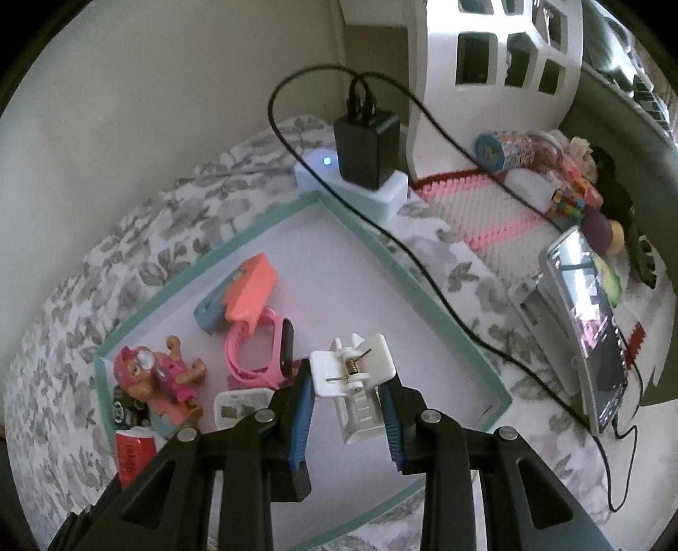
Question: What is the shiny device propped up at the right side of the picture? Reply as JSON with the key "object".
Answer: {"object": "smartphone"}

Question: From the camera's point of view, which is nearer: point 535,267 or the stand at pixel 547,328?
Answer: In the depth comparison of point 535,267 and the stand at pixel 547,328, the closer one is the stand at pixel 547,328.

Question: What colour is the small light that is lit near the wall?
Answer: Blue

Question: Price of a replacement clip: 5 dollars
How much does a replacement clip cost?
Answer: A replacement clip costs 5 dollars.

Question: How far is the white spring clip at pixel 354,373 from where the picture was taken, in cm?
Answer: From the lens, the white spring clip at pixel 354,373 is about 11cm away.

Question: Which one is closer up, the white power strip at pixel 378,203 or the black charger at pixel 366,143?
Answer: Comparing the white power strip at pixel 378,203 and the black charger at pixel 366,143, the smaller distance from the camera belongs to the black charger.

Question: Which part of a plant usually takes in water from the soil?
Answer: The roots

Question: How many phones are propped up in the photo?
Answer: There is one phone propped up.

